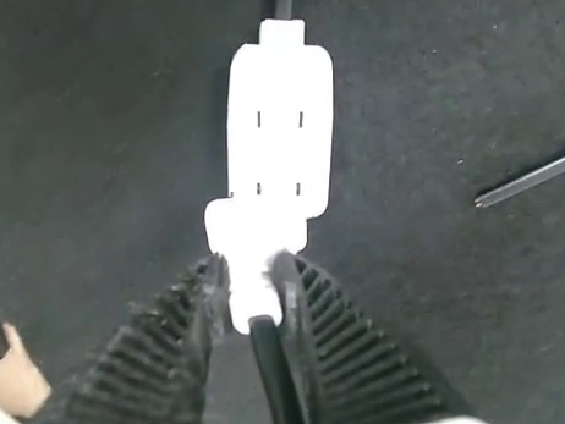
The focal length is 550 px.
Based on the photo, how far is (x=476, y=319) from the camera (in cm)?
21.3

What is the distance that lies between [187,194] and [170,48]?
0.160 ft

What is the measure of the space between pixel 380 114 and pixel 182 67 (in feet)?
0.208

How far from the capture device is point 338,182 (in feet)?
0.610

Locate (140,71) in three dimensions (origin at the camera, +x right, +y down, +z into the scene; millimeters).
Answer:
(-43, -43, 169)

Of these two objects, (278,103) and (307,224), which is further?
(307,224)

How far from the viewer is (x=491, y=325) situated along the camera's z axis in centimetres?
21.4

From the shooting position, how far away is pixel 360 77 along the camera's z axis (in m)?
0.170

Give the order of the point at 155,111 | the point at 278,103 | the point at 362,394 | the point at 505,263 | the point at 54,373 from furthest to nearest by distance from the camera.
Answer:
the point at 54,373
the point at 505,263
the point at 155,111
the point at 278,103
the point at 362,394

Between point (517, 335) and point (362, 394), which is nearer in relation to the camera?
point (362, 394)

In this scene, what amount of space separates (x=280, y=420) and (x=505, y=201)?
0.121 metres

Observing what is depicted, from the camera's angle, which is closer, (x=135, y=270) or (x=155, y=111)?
(x=155, y=111)

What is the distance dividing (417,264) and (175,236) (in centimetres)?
8.7

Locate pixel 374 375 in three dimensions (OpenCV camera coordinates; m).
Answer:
(0.015, 0.027, 0.092)

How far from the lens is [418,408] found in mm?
86

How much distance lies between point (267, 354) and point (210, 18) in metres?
0.099

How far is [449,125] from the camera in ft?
0.581

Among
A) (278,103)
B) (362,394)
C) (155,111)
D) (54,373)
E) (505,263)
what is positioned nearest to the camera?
(362,394)

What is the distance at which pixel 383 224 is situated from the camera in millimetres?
193

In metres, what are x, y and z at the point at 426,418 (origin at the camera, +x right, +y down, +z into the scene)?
(0.022, 0.031, 0.085)

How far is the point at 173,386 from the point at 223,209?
59mm

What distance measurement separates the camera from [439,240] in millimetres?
197

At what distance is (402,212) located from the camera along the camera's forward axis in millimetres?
191
